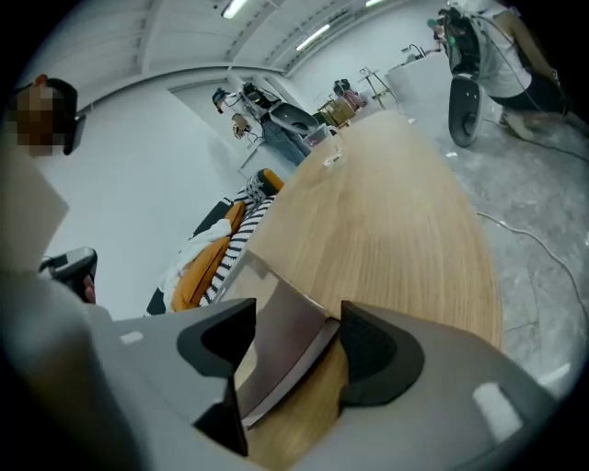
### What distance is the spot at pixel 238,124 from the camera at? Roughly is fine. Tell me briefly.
Depth: 113 cm.

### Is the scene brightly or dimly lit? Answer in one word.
Brightly

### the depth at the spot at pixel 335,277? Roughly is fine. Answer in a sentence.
I'd estimate 15 cm.

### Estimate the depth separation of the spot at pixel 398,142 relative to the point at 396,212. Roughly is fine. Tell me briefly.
About 7 cm.

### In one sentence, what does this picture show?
A wide-angle view from a gripper shows its jaws around a flat, shiny object on a long wooden surface, with people working in a white room behind.

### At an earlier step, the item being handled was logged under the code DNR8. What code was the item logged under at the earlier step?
The item was logged under the code DNR8.

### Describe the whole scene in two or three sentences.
A gripper with black-padded jaws is over a light wooden surface, with a flat, glossy object between its jaws. Several people wearing equipment are in the white-walled room, and a pile of clothes or fabric lies beside the wooden surface. The floor is grey with cables running across it, and strip lights hang from the ceiling.

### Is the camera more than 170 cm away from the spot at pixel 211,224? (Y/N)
N.

